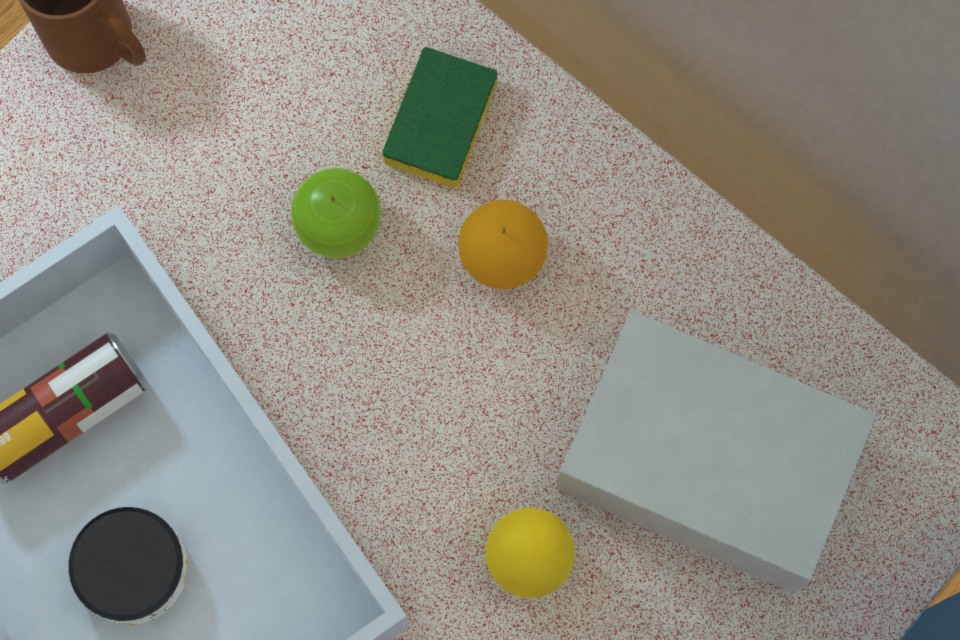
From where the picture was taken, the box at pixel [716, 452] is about 5 feet away.
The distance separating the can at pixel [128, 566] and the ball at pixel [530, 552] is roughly 1 foot.
